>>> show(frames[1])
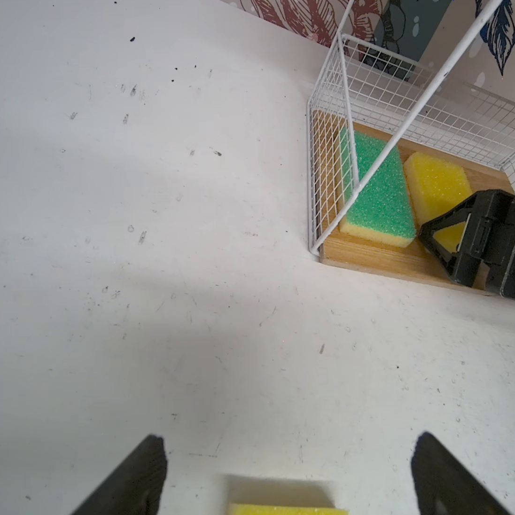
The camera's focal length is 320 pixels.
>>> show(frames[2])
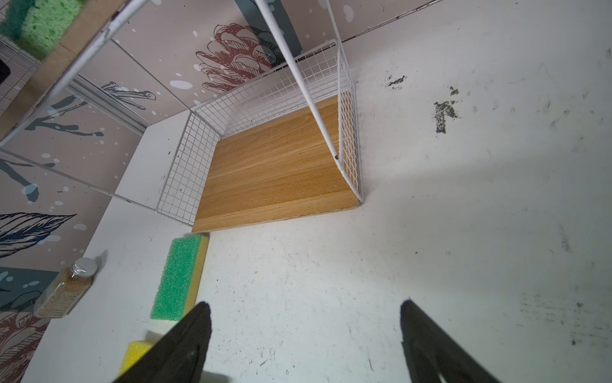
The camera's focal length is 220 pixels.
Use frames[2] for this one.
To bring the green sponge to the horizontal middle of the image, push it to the right.
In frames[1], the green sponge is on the right.
